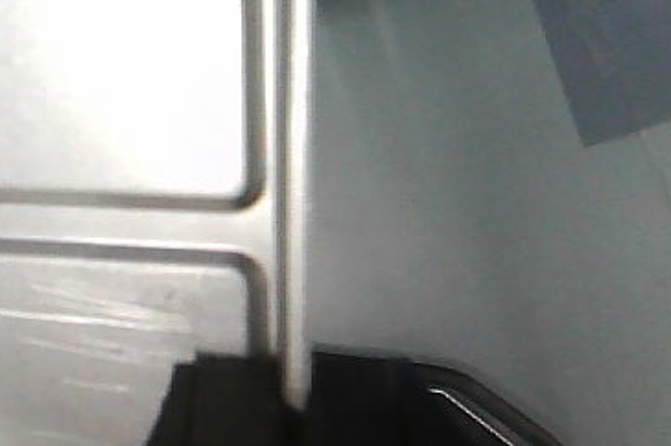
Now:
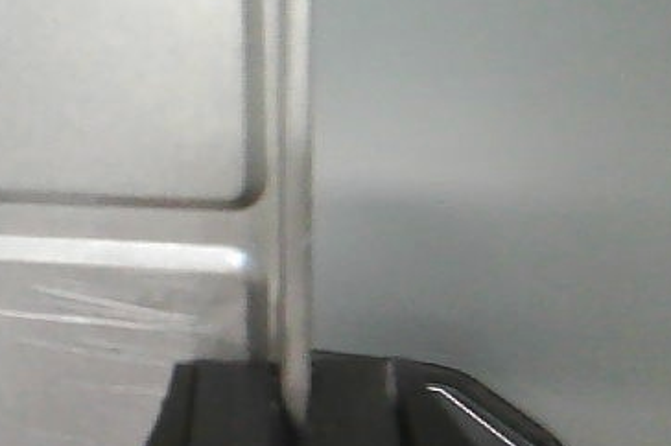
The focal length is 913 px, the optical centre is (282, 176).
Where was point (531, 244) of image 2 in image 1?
[533, 244]
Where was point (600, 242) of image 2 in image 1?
[601, 243]
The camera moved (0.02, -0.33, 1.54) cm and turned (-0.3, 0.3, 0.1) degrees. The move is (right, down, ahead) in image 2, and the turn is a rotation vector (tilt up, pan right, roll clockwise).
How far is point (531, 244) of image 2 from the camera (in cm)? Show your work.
Match in image 1: (533, 244)
Lens distortion: small
With the camera's turn undone = (533, 244) rotated by (0.3, -0.3, -0.1) degrees = (528, 239)
Parallax in y = 239 - 244 = -5 px, too small to triangulate
Depth ≈ 92.0 cm
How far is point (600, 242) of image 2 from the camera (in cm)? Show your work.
Match in image 1: (601, 243)
Lens distortion: small
With the camera's turn undone = (601, 243) rotated by (0.3, -0.3, -0.1) degrees = (596, 238)
Parallax in x = 596 - 600 = -4 px, too small to triangulate
Depth ≈ 91.5 cm
